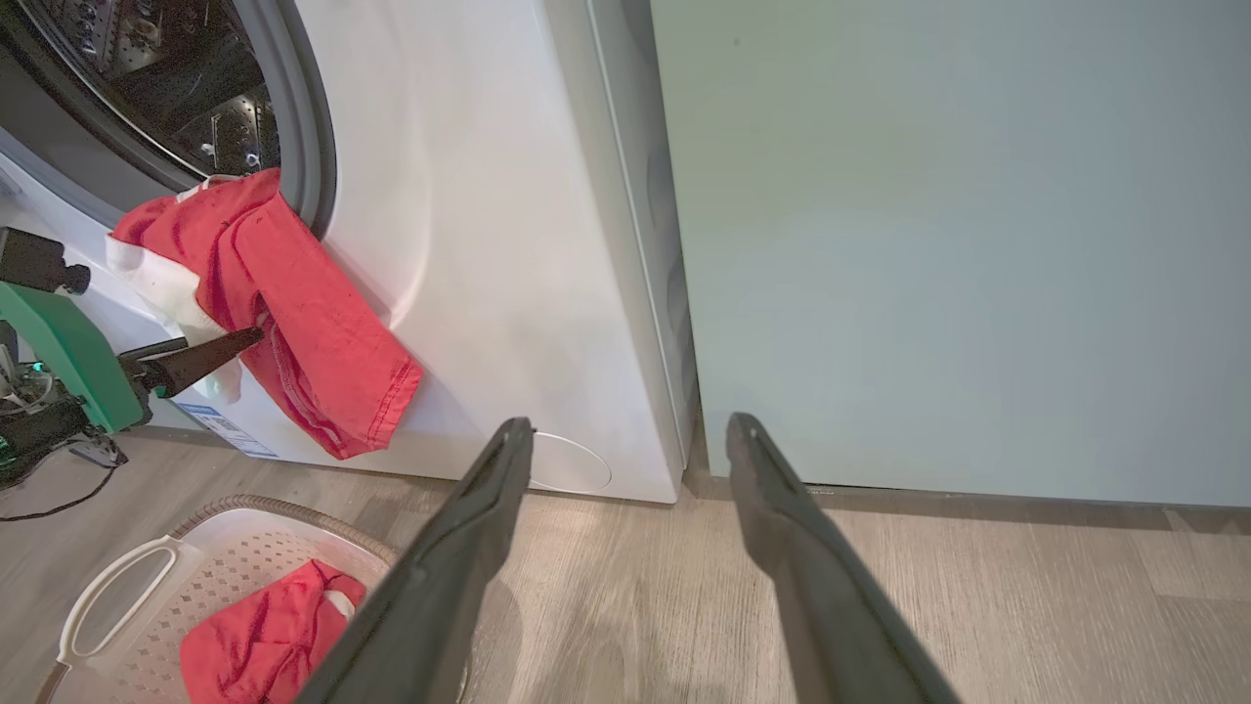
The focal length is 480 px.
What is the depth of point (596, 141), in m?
0.218
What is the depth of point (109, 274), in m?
0.395
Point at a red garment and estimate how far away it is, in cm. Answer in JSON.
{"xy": [336, 373], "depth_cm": 34.7}
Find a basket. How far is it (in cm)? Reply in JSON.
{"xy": [249, 536], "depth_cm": 43.4}
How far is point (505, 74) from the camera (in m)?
0.197
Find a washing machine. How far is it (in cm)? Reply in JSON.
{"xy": [453, 120], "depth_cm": 21.7}
